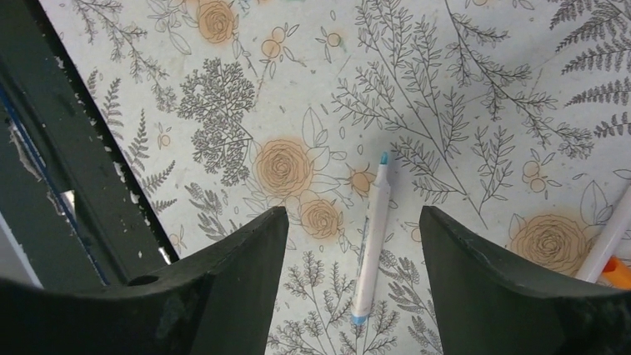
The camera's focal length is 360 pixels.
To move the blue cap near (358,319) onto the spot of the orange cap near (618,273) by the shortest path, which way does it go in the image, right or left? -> right
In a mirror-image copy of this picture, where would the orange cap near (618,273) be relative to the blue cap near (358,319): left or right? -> left
